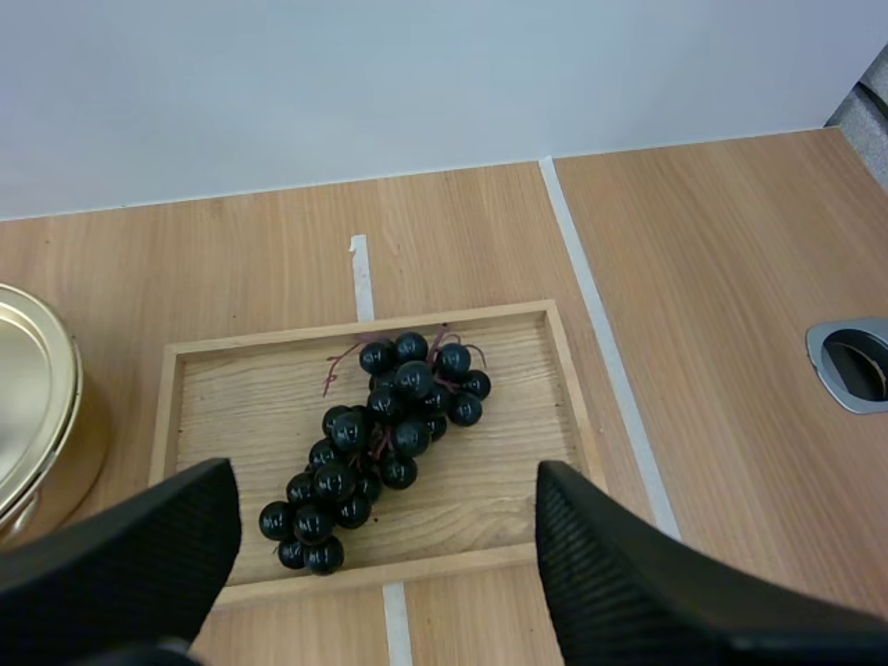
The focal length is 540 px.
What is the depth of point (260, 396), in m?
0.349
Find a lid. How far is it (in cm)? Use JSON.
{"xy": [38, 354], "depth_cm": 29.7}
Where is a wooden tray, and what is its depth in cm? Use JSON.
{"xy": [242, 401], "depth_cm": 34.7}
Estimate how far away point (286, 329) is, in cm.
38.2
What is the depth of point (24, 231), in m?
0.424
